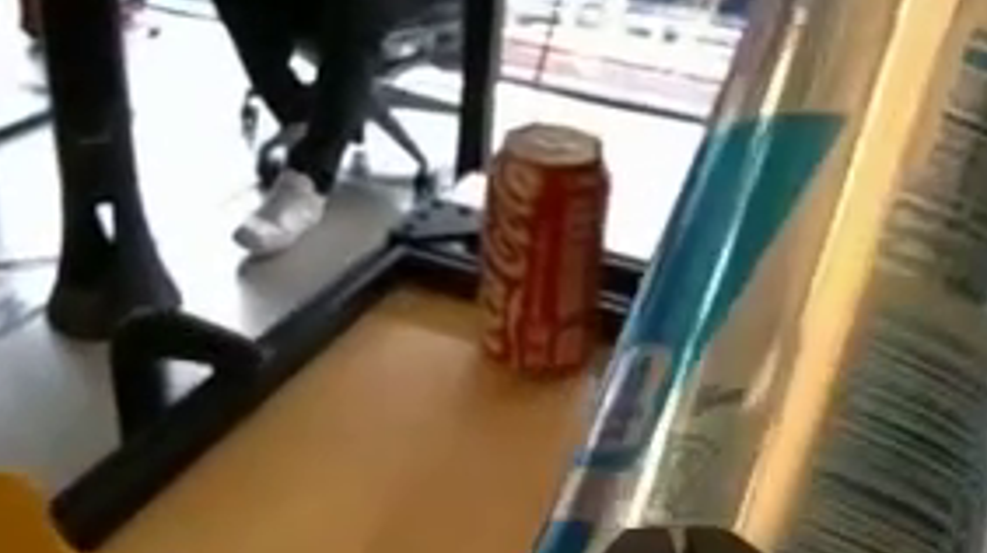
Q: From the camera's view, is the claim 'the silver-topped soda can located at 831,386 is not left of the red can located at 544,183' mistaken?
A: No.
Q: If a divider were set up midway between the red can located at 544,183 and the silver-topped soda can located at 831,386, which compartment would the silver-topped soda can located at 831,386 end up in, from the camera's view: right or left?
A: Right.
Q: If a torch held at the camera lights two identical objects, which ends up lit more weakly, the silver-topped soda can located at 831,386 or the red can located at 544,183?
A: The red can.
